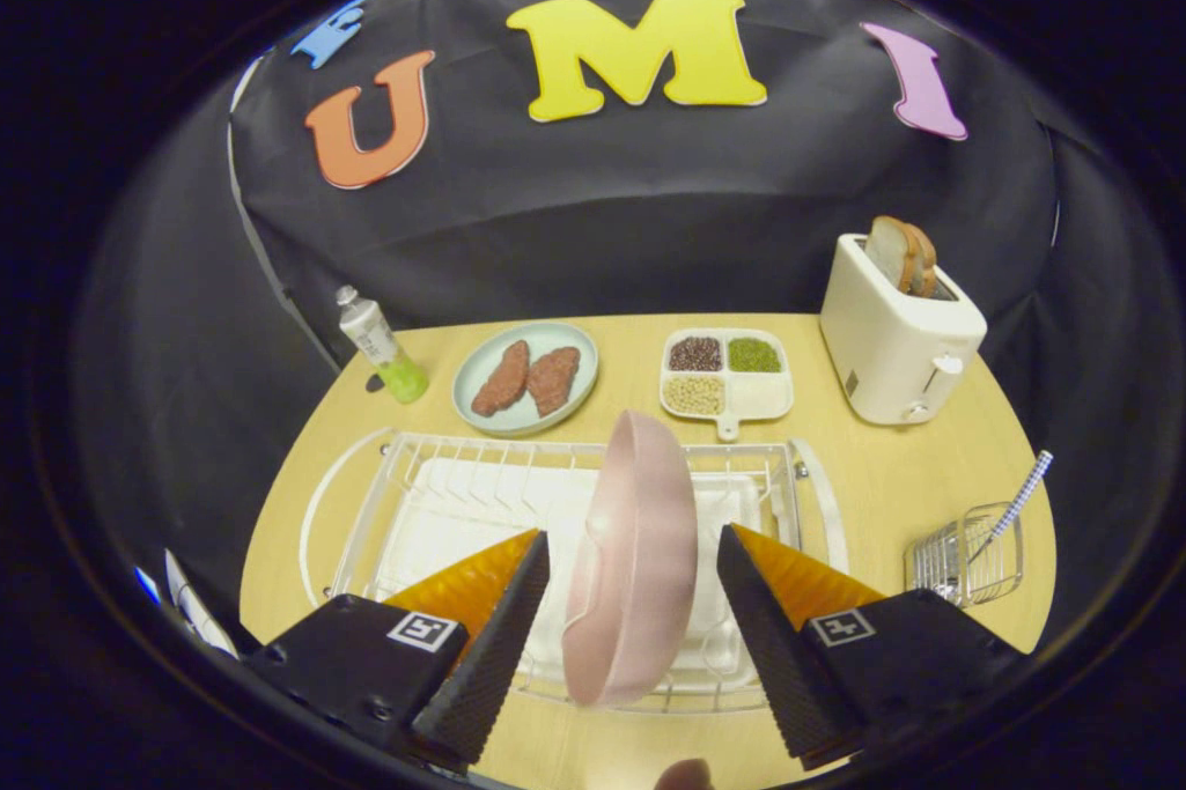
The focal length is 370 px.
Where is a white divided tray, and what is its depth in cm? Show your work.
Location: (726, 383)
Edges: (658, 385), (793, 385)
Size in pixels = 793 - 658 = 135 px
Actual size ≈ 16.8 cm
Depth = focal length · actual size / size in pixels = 370 · 16.8 / 135 = 46.0 cm
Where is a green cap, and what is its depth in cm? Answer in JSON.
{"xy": [409, 383], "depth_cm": 48.4}
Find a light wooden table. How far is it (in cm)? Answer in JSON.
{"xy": [878, 473], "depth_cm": 33.0}
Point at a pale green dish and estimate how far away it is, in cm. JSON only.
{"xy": [525, 377], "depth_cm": 47.3}
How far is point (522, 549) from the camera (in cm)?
12.5
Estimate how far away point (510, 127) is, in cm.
40.6
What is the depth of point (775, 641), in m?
0.070
